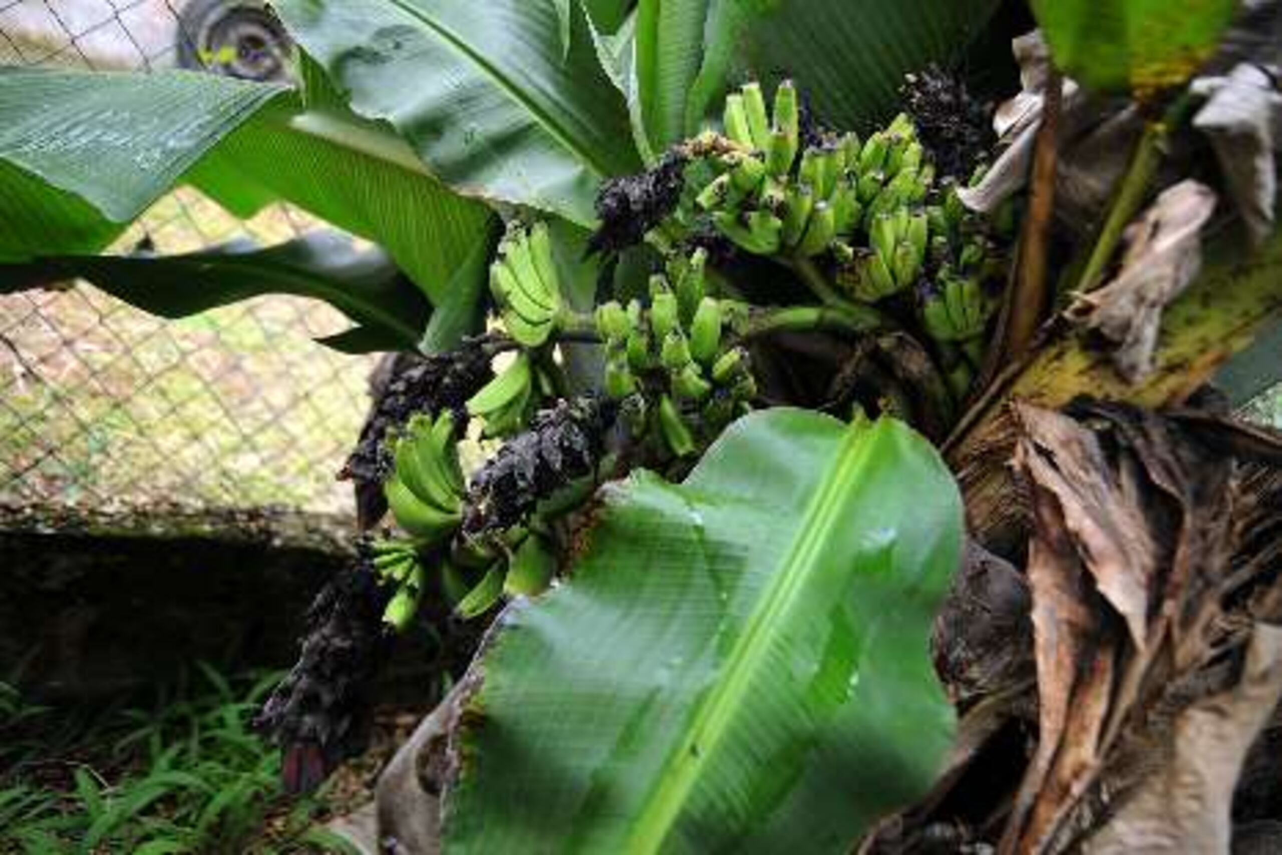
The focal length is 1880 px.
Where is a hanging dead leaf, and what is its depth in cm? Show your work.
Pixel: (1148, 277)
Edges: (1114, 364), (1196, 182)
Size in pixels = √((1196 − 1114)² + (364 − 182)²) = 200 px
Actual size ≈ 19.3 cm
Distance = focal length × actual size ÷ size in pixels = 1880 × 19.3 ÷ 200 = 181.4 cm
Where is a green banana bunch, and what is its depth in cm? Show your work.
Pixel: (426, 479)
Edges: (426, 545), (427, 415)
Size in pixels = √((427 − 426)² + (545 − 415)²) = 130 px
Actual size ≈ 15.3 cm
Distance = focal length × actual size ÷ size in pixels = 1880 × 15.3 ÷ 130 = 221.3 cm
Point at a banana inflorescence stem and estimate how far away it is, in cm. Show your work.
Pixel: (814, 321)
Edges: (737, 331), (886, 318)
Size in pixels = √((886 − 737)² + (331 − 318)²) = 150 px
Actual size ≈ 16.9 cm
Distance = focal length × actual size ÷ size in pixels = 1880 × 16.9 ÷ 150 = 211.8 cm
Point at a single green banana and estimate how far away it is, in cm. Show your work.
Pixel: (427, 467)
Edges: (409, 421), (447, 513)
Size in pixels = √((447 − 409)² + (513 − 421)²) = 100 px
Actual size ≈ 11.8 cm
Distance = focal length × actual size ÷ size in pixels = 1880 × 11.8 ÷ 100 = 221.8 cm
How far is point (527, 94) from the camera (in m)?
2.327
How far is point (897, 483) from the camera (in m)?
1.927
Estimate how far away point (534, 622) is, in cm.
184.1
